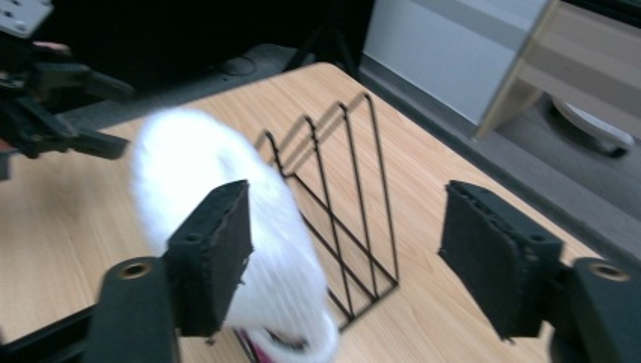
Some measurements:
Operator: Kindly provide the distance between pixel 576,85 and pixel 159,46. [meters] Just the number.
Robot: 1.600
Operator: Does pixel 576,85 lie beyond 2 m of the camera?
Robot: No
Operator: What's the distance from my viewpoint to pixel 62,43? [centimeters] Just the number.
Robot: 115.8
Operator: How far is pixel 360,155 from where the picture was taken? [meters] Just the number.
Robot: 0.469
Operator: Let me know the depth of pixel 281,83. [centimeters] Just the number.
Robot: 57.4
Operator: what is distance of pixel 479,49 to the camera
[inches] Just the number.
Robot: 51.1
